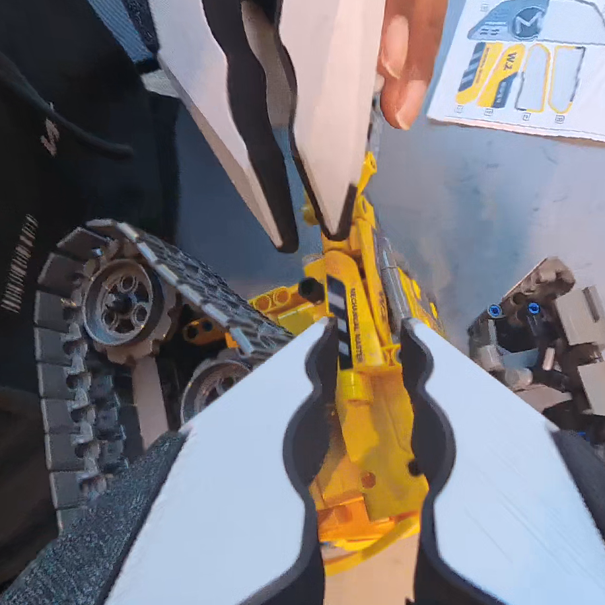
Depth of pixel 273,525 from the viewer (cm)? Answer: 7.4 cm.
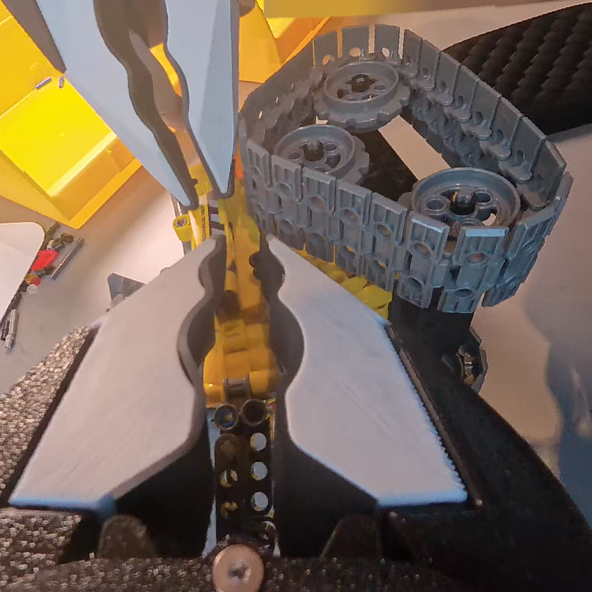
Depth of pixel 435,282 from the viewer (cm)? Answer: 14.0 cm.
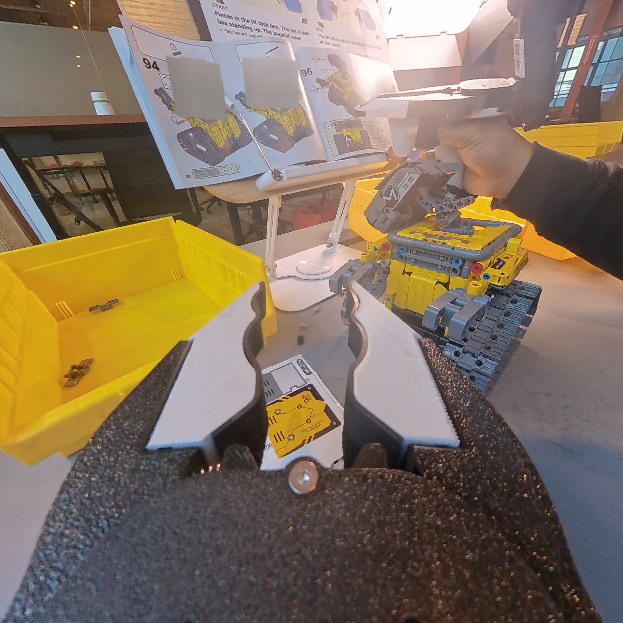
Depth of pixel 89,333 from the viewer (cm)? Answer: 34.0 cm.
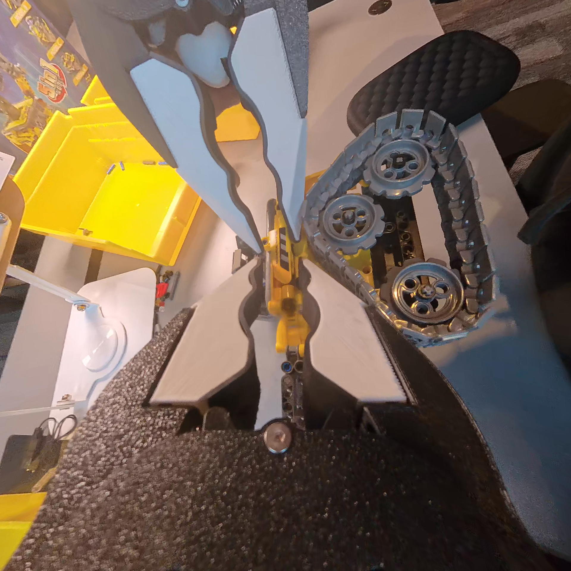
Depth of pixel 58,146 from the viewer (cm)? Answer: 41.4 cm.
